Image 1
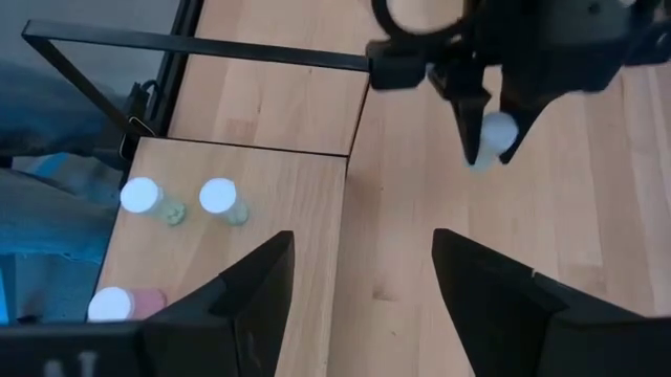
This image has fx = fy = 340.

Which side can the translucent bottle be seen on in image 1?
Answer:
Left
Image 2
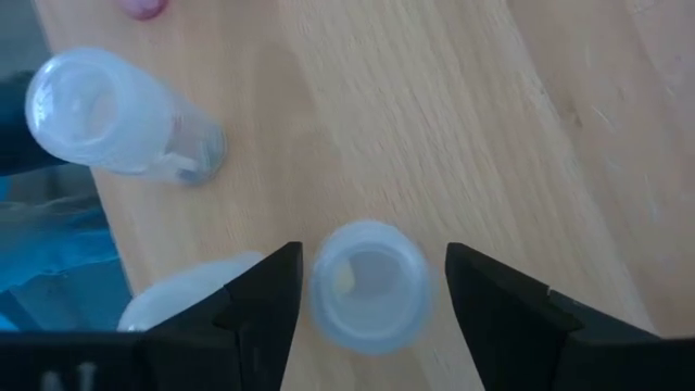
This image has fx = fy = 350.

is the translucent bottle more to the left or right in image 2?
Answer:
Left
